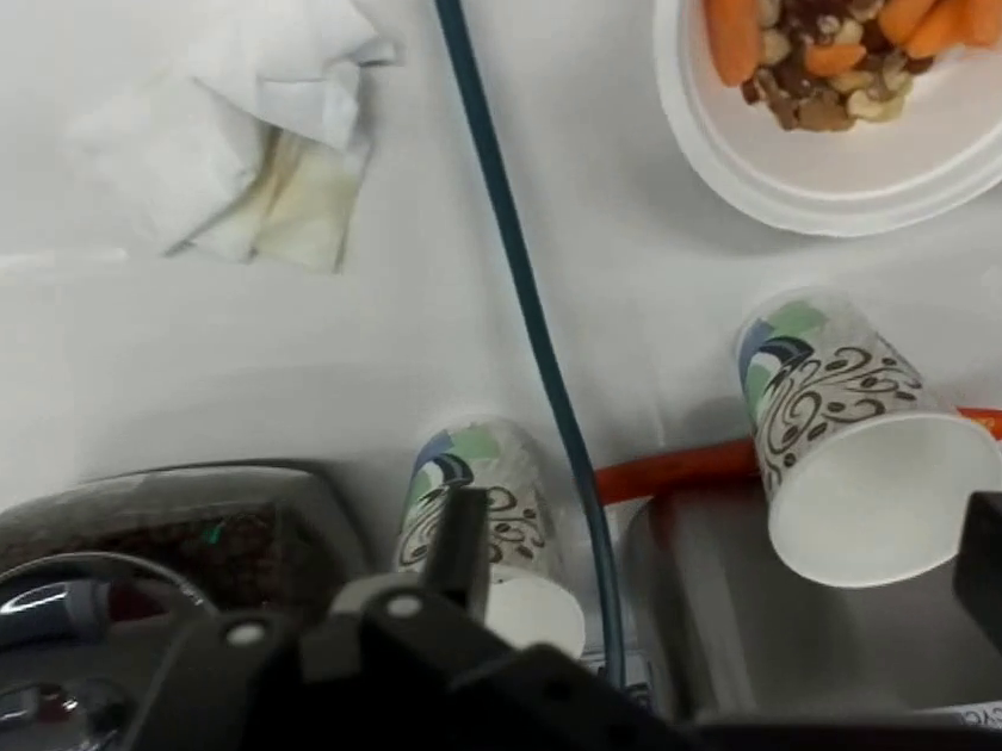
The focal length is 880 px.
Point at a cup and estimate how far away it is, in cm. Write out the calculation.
Position in the image: (877, 460)
Edges: (768, 526), (915, 370)
Size in the image = √((915 − 768)² + (526 − 370)²) = 214 px
Physical size ≈ 8.3 cm
Depth = focal length × physical size / size in the image = 880 × 8.3 / 214 = 34.1 cm
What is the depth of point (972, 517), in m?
0.16
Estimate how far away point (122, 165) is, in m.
0.33
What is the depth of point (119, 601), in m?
0.31
